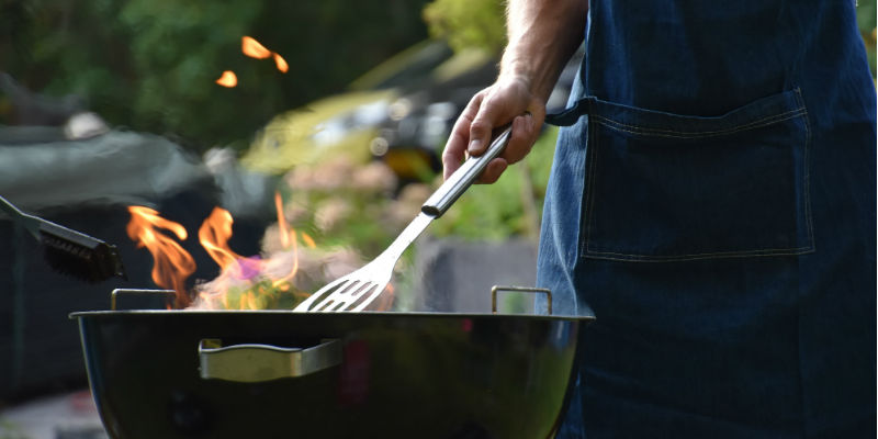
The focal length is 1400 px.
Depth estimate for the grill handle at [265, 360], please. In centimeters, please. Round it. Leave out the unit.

137

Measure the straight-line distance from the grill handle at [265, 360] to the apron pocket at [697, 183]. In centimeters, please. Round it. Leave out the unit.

62

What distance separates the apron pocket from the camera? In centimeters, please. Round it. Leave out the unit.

170

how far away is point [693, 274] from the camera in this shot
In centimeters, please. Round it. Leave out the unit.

171

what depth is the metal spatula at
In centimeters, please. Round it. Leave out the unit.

157

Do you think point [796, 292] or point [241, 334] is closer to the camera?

point [241, 334]

